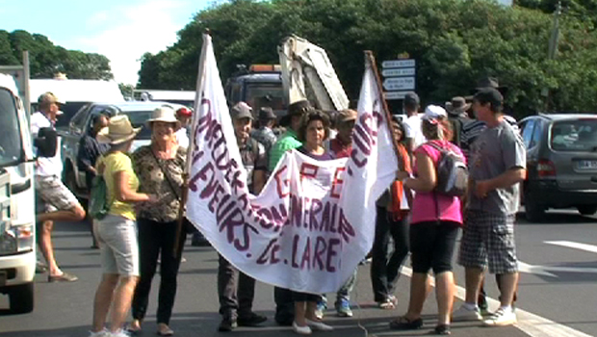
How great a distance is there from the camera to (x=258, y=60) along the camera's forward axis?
48.1 metres

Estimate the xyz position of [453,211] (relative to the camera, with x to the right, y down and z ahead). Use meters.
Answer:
(1.18, 0.33, 8.57)

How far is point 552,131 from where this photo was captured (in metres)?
17.5

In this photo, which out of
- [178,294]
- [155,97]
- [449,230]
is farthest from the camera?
[155,97]

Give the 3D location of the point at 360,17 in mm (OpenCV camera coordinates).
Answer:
(2314, -5614, 41719)

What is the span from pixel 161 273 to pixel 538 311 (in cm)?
335

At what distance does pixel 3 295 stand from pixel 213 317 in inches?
101

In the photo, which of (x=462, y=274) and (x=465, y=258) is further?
(x=462, y=274)

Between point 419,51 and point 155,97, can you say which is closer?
point 155,97

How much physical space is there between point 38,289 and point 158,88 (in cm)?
6867

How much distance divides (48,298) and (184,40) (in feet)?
216

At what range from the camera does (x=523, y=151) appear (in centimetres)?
887

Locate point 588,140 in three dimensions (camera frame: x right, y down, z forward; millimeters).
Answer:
(4536, -444, 17500)

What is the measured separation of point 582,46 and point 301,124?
31108mm

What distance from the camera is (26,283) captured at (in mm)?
9273

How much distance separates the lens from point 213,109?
28.6ft

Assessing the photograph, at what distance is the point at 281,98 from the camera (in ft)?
67.6

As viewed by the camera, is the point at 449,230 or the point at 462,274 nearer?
the point at 449,230

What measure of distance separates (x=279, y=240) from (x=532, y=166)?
9659 millimetres

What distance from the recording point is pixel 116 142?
324 inches

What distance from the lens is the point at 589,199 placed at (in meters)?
17.4

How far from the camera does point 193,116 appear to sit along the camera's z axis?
8695 mm

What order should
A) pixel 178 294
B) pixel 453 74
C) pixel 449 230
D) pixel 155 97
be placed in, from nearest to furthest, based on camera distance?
pixel 449 230 < pixel 178 294 < pixel 155 97 < pixel 453 74
